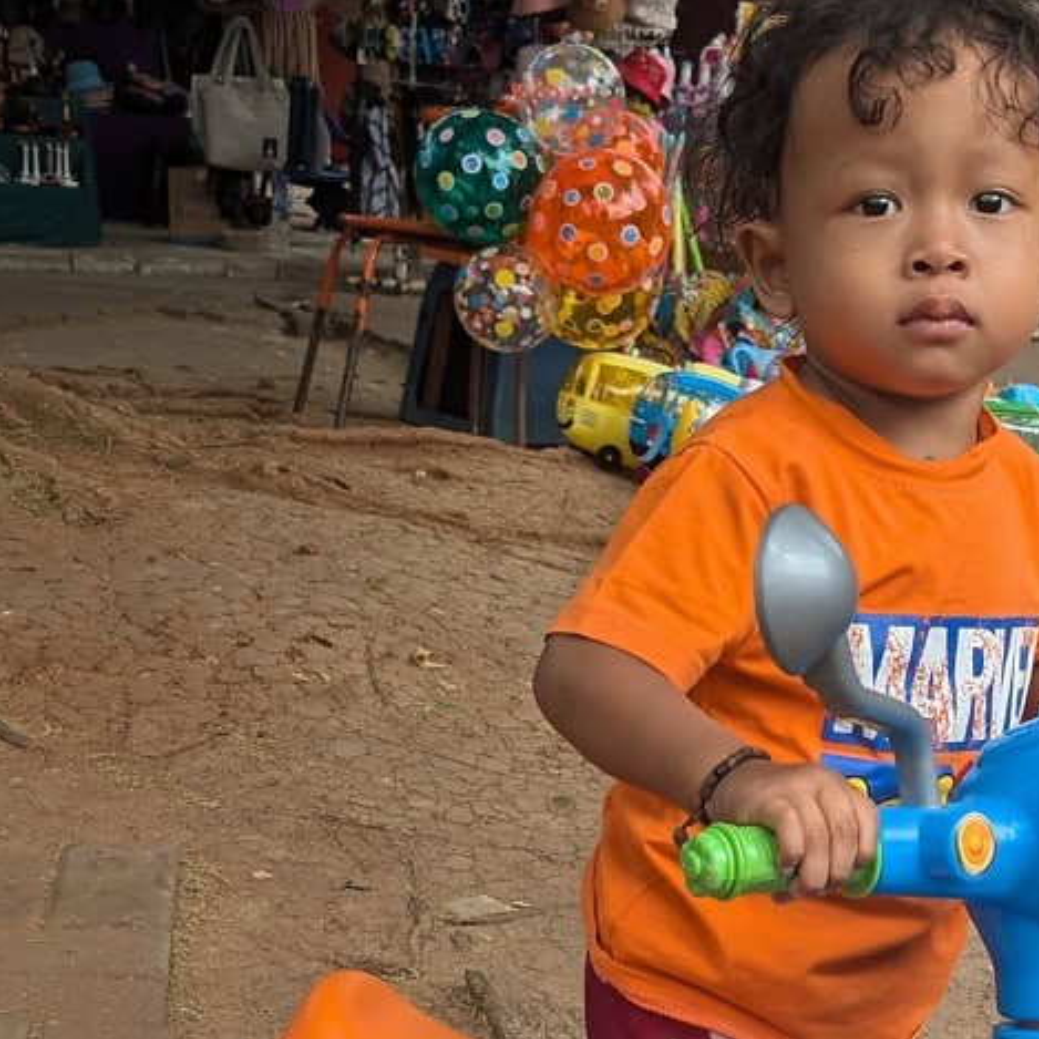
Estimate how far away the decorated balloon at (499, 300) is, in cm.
660.5
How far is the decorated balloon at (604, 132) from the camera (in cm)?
666.4
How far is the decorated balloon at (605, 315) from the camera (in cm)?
669.5
